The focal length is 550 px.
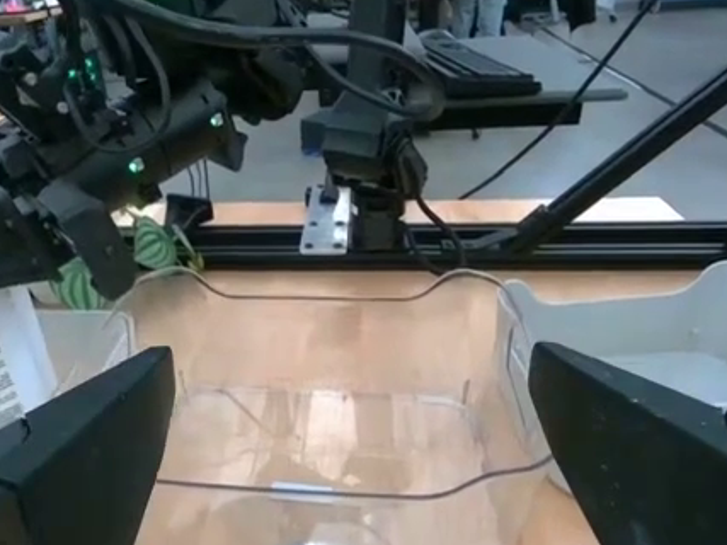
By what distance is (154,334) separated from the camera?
49.2cm

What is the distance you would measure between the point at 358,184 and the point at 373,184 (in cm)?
1.6

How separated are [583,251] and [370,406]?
300 mm

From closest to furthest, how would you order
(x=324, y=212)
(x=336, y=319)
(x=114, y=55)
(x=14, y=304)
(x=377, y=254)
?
1. (x=114, y=55)
2. (x=14, y=304)
3. (x=336, y=319)
4. (x=377, y=254)
5. (x=324, y=212)

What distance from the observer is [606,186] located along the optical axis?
54.9 cm

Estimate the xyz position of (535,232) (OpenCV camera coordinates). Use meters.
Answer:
(0.169, -0.040, 0.572)

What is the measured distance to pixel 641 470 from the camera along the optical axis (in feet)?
0.270

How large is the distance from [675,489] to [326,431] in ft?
1.117

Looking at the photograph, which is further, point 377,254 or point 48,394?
point 377,254

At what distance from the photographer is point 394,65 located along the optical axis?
0.514 meters

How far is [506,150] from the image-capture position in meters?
3.129

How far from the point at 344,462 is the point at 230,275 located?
10.85 inches

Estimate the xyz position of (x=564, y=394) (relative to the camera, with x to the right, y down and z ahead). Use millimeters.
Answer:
(34, 21, 100)

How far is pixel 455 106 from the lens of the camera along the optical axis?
95.4 centimetres

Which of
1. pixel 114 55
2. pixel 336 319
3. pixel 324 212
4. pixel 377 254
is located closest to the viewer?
pixel 114 55

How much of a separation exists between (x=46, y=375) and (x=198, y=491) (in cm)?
12.5

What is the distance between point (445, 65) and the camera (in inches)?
38.94

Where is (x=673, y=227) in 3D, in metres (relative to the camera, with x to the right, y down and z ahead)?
(0.327, -0.048, 0.626)

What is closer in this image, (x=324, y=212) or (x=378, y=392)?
(x=378, y=392)

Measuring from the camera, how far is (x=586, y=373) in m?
0.094

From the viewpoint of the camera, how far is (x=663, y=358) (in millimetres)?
465

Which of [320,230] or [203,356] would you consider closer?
[203,356]

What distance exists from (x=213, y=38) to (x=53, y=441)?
256mm
